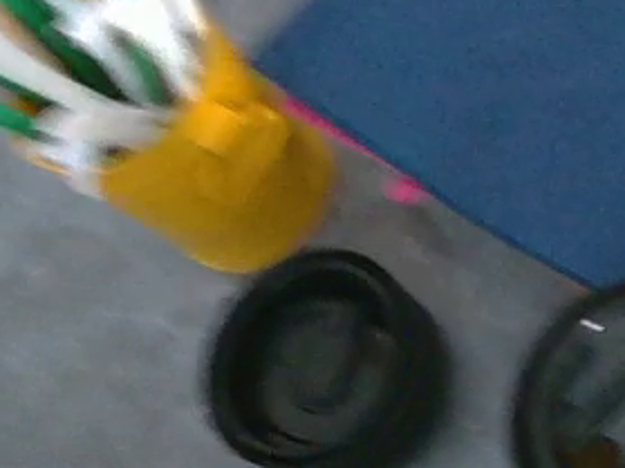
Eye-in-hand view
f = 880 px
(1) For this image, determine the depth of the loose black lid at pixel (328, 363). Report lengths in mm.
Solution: Looks like 355mm.
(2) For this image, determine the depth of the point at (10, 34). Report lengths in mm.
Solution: Looks like 356mm.
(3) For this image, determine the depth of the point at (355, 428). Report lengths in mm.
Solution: Looks like 330mm.
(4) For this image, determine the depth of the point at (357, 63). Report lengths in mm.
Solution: Looks like 370mm.
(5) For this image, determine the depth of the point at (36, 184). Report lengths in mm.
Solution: Looks like 532mm.
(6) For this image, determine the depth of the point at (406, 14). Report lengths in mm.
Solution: Looks like 371mm.
